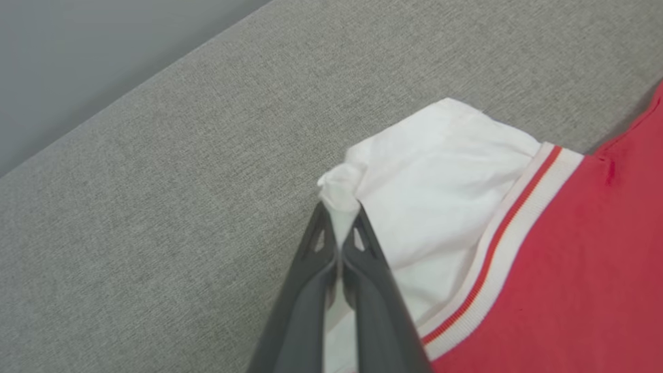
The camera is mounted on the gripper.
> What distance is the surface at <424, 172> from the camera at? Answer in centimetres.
16.1
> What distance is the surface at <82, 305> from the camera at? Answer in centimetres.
15.8
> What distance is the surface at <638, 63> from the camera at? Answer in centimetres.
18.0
